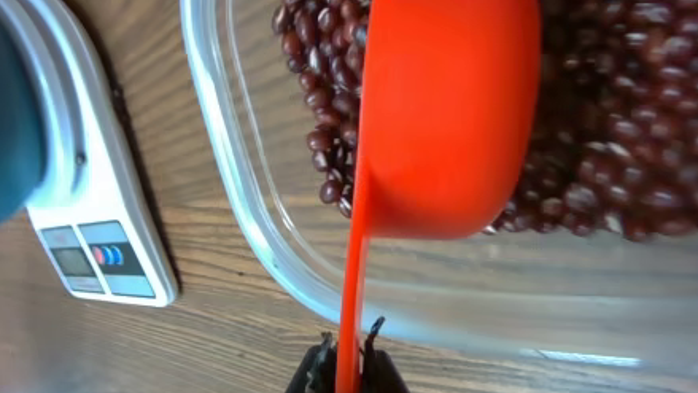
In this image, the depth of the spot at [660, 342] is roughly 15.5 centimeters.
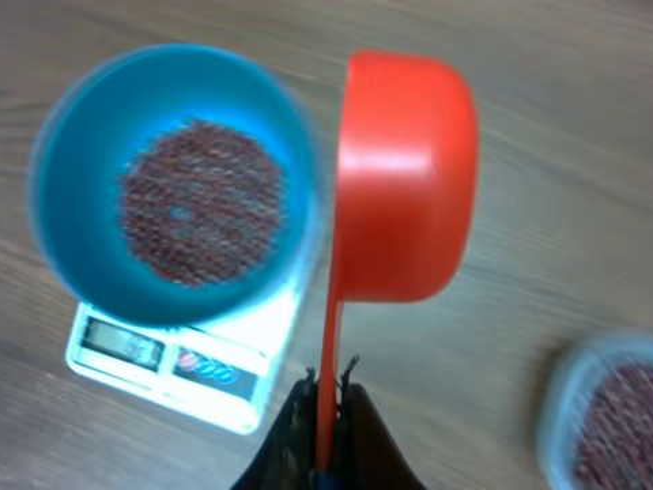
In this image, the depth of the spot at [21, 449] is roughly 34.7 centimeters.
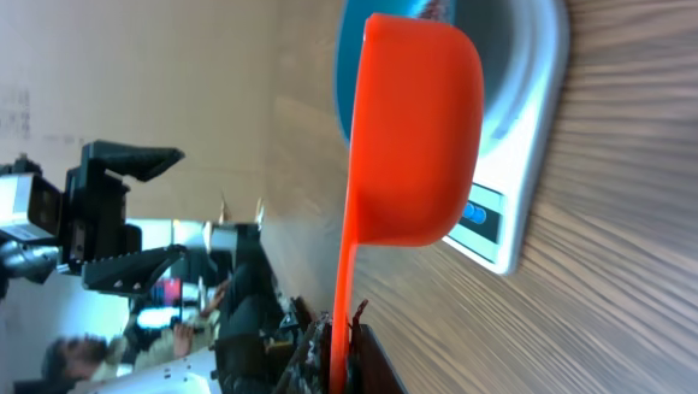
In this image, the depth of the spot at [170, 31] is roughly 90.6 centimeters.
